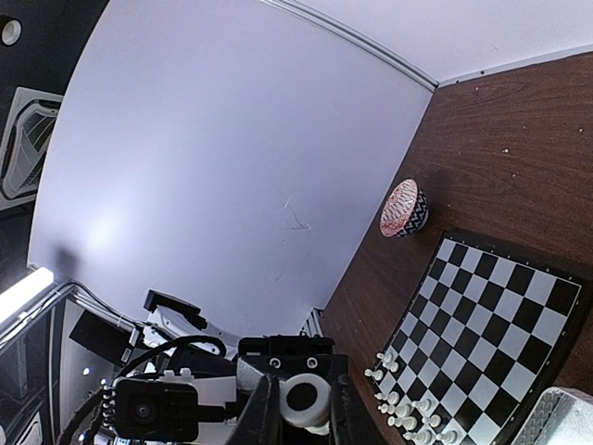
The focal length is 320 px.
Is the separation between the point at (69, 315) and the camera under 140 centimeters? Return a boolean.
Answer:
False
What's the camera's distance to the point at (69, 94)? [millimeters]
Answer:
666 millimeters.
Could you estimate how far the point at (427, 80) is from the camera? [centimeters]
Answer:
75.4 centimeters.
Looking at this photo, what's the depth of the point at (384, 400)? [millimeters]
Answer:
408 millimeters.
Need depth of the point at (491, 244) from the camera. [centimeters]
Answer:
35.9 centimeters.
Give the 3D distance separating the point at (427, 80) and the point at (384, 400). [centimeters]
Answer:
77.0 centimeters.
